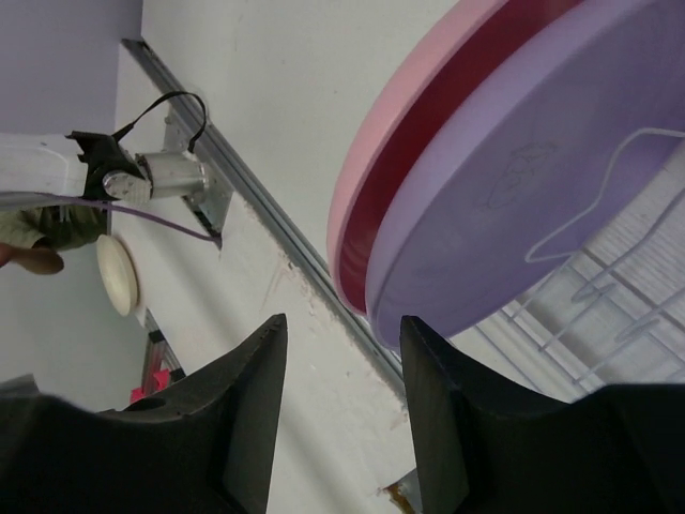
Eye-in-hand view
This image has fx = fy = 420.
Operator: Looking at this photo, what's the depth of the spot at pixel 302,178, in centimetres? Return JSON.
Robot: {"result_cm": 46.7}
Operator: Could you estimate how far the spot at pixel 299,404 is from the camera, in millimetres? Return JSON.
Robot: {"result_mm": 581}
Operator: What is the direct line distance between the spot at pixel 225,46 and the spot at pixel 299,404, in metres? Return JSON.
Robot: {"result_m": 0.473}
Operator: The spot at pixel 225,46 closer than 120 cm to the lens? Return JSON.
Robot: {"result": true}
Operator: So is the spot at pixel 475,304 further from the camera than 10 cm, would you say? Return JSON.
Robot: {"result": true}
